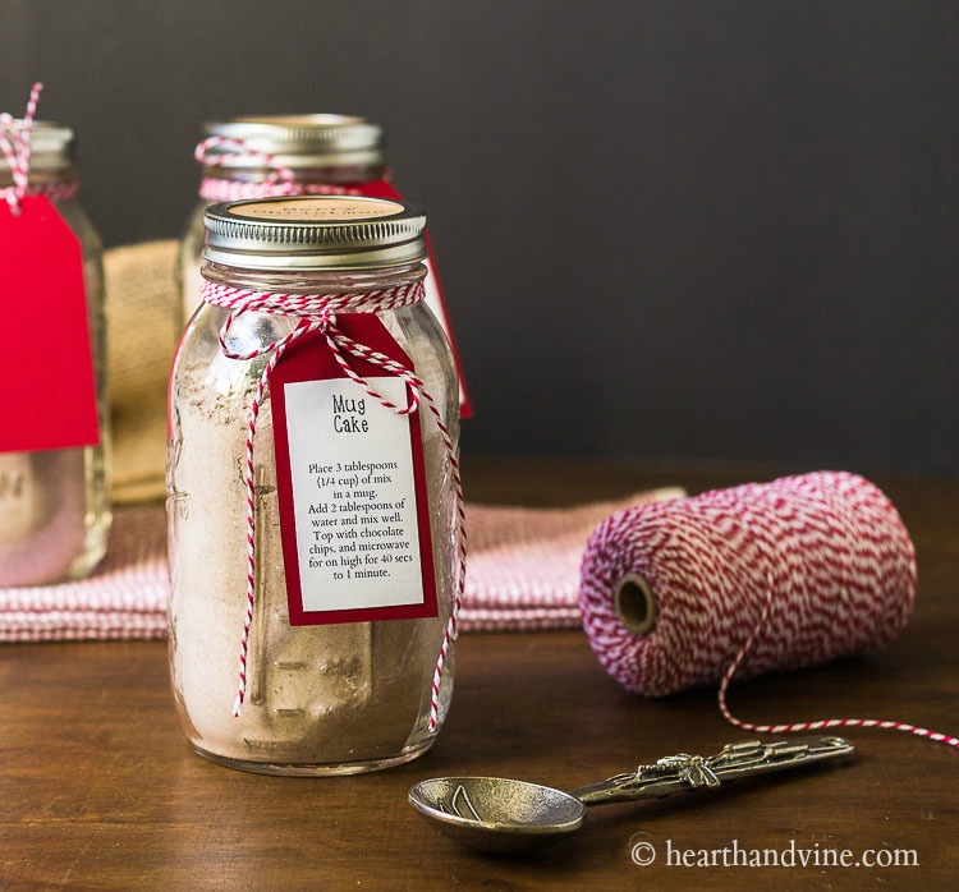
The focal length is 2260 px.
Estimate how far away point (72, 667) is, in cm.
82.4
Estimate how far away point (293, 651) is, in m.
0.695
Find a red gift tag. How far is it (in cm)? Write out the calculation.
Position in the image: (349, 484)
Opposite edges: (339, 316), (367, 620)
Apparent size = sqrt((367 - 339)^2 + (620 - 316)^2) = 305 px
Real size: about 9.3 cm
Depth = focal length * real size / apparent size = 2260 * 9.3 / 305 = 68.9 cm
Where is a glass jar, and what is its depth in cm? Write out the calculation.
Position in the image: (311, 493)
Opposite edges: (311, 197), (311, 769)
Apparent size = 769 - 197 = 572 px
Real size: about 17.7 cm
Depth = focal length * real size / apparent size = 2260 * 17.7 / 572 = 69.9 cm
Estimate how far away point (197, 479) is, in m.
0.705
